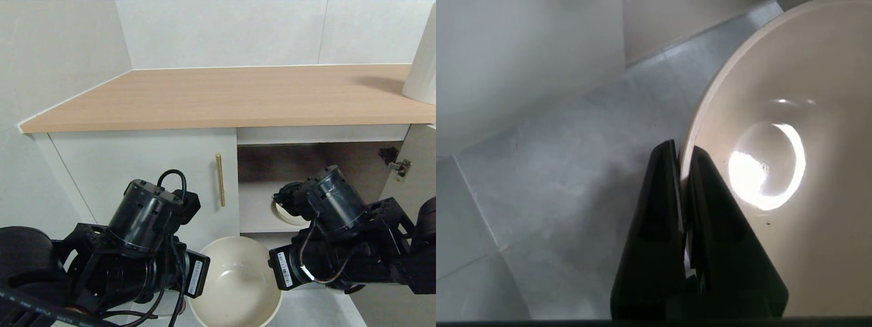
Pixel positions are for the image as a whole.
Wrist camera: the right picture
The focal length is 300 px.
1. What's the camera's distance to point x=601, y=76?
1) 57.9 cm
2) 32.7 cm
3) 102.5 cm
1) 57.9 cm
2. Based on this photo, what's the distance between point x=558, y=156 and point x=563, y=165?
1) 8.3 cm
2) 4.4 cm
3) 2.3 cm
3) 2.3 cm
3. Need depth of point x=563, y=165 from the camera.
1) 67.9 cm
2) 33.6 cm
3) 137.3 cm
1) 67.9 cm
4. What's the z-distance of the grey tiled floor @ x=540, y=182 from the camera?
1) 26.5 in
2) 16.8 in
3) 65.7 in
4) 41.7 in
1) 26.5 in
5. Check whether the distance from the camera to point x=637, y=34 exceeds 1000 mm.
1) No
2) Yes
1) No
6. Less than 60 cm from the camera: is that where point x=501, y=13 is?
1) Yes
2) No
1) Yes
